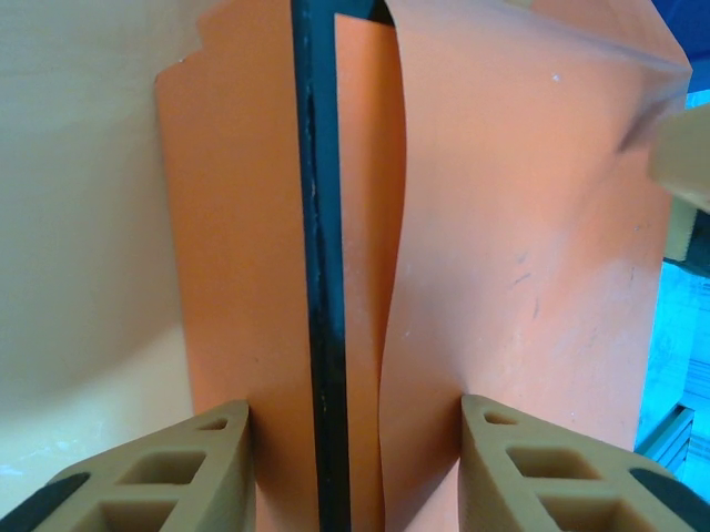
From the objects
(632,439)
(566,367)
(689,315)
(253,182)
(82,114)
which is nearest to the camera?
(253,182)

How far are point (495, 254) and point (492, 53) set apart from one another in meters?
0.04

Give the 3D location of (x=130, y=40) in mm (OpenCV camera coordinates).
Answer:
(-51, -52, 100)

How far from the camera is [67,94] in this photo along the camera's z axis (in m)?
0.09

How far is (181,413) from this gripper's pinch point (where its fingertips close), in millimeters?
58

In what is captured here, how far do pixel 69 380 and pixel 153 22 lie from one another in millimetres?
89

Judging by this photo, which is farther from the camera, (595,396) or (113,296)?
(595,396)

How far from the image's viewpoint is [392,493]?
0.08 m

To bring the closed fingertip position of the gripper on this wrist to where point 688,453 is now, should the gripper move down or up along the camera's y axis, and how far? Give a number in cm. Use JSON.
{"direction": "down", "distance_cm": 24.2}

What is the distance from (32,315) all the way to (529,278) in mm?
112

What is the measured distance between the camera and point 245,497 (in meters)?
0.08

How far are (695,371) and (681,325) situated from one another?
0.15 meters

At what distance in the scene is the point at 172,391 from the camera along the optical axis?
0.12m

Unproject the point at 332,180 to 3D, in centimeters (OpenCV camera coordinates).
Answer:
(-0.2, -1.1, 5.8)

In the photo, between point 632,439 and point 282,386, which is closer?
point 282,386

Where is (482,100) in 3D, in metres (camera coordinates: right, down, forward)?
(0.023, -0.028, 0.075)

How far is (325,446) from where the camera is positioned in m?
0.07

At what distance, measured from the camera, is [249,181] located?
2.79 inches

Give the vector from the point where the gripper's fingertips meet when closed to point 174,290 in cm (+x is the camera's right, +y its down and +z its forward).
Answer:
(-4.8, -2.7, 2.3)

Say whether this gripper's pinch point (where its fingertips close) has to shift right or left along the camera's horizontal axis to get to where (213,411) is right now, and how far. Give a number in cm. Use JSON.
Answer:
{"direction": "left", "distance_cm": 2.8}

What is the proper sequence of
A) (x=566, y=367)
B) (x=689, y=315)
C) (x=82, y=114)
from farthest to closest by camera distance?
(x=689, y=315), (x=566, y=367), (x=82, y=114)

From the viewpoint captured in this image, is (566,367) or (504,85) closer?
(504,85)

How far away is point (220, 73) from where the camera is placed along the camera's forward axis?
72 millimetres

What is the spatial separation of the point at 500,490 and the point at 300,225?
0.156 ft

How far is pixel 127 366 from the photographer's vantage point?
11.2 cm

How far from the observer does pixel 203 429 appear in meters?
0.08

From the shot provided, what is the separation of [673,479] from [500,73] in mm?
69
